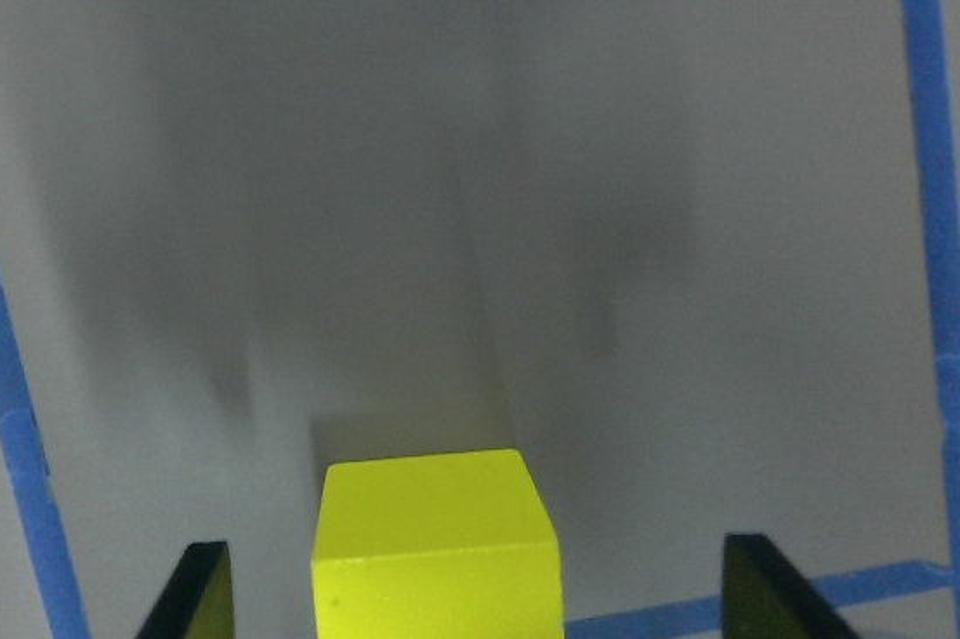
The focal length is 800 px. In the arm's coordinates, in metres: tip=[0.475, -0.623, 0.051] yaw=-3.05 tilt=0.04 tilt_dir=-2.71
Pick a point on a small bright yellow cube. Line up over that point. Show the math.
Small bright yellow cube: pixel (441, 570)
Where the gripper would land: (471, 555)
Offset right in the picture ≈ -0.006 m
Offset up in the picture ≈ -0.002 m
Picture right, in the arm's axes = (cos(yaw), sin(yaw)) = (cos(-3.05), sin(-3.05)) = (-0.996, -0.091)
Picture up, in the arm's axes = (-sin(yaw), cos(yaw)) = (0.091, -0.996)
Move = offset right × picture right + offset up × picture up = -0.006 × (-0.996, -0.091) + (-0.002) × (0.091, -0.996) = (0.006, 0.003) m
Target = tip + move = (0.475, -0.623) + (0.006, 0.003) = (0.481, -0.620) m
Length of the move = √(0.006² + 0.003²) = 0.007 m
Lined up to begin with (within 0.02 m)? 0.007 < 0.02, so yes
